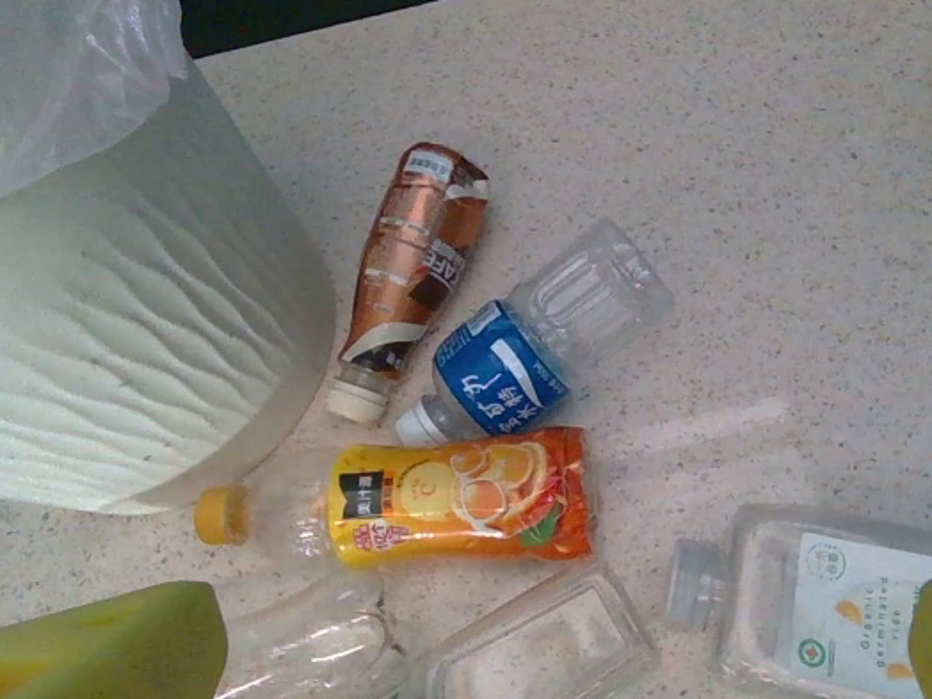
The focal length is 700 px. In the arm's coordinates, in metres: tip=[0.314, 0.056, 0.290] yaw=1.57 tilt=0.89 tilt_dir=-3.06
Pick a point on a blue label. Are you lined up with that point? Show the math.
Blue label: at (498, 369)
Going straight down, the gripper lands at: (620, 657)
Offset right in the picture ~ -0.054 m
Offset up in the picture ~ 0.133 m
Picture right, in the arm's axes = (cos(yaw), sin(yaw)) = (cos(1.57), sin(1.57)) = (0.001, 1.000)
Picture up, in the arm's axes = (-sin(yaw), cos(yaw)) = (-1.000, 0.001)
Move = offset right * picture right + offset up * picture up = -0.054 * (0.001, 1.000) + 0.133 * (-1.000, 0.001) = (-0.133, -0.054) m
Target = tip + move = (0.314, 0.056) + (-0.133, -0.054) = (0.181, 0.002) m
Distance to move = sqrt((-0.133)**2 + (-0.054)**2) = 0.144 m
Lined up (within 0.02 m)? 0.144 >= 0.02, so no
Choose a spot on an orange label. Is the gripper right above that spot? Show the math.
Orange label: at (454, 495)
Going straight down, the gripper lands at: (620, 657)
Offset right in the picture ~ -0.074 m
Offset up in the picture ~ 0.070 m
Picture right, in the arm's axes = (cos(yaw), sin(yaw)) = (cos(1.57), sin(1.57)) = (0.001, 1.000)
Picture up, in the arm's axes = (-sin(yaw), cos(yaw)) = (-1.000, 0.001)
Move = offset right * picture right + offset up * picture up = -0.074 * (0.001, 1.000) + 0.070 * (-1.000, 0.001) = (-0.070, -0.074) m
Target = tip + move = (0.314, 0.056) + (-0.070, -0.074) = (0.244, -0.018) m
Distance to move = sqrt((-0.070)**2 + (-0.074)**2) = 0.102 m
Lined up (within 0.02 m)? 0.102 >= 0.02, so no
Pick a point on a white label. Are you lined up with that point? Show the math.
White label: at (854, 607)
Going straight down, the gripper lands at: (620, 657)
Offset right in the picture ~ 0.100 m
Offset up in the picture ~ 0.018 m
Picture right, in the arm's axes = (cos(yaw), sin(yaw)) = (cos(1.57), sin(1.57)) = (0.001, 1.000)
Picture up, in the arm's axes = (-sin(yaw), cos(yaw)) = (-1.000, 0.001)
Move = offset right * picture right + offset up * picture up = 0.100 * (0.001, 1.000) + 0.018 * (-1.000, 0.001) = (-0.018, 0.100) m
Target = tip + move = (0.314, 0.056) + (-0.018, 0.100) = (0.296, 0.156) m
Distance to move = sqrt((-0.018)**2 + 0.100**2) = 0.102 m
Lined up (within 0.02 m)? 0.102 >= 0.02, so no
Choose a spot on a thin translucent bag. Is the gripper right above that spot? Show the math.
Thin translucent bag: at (72, 31)
Going straight down, the gripper lands at: (620, 657)
Offset right in the picture ~ -0.133 m
Offset up in the picture ~ 0.151 m
Picture right, in the arm's axes = (cos(yaw), sin(yaw)) = (cos(1.57), sin(1.57)) = (0.001, 1.000)
Picture up, in the arm's axes = (-sin(yaw), cos(yaw)) = (-1.000, 0.001)
Move = offset right * picture right + offset up * picture up = -0.133 * (0.001, 1.000) + 0.151 * (-1.000, 0.001) = (-0.151, -0.133) m
Target = tip + move = (0.314, 0.056) + (-0.151, -0.133) = (0.163, -0.077) m
Distance to move = sqrt((-0.151)**2 + (-0.133)**2) = 0.201 m
Lined up (within 0.02 m)? 0.201 >= 0.02, so no
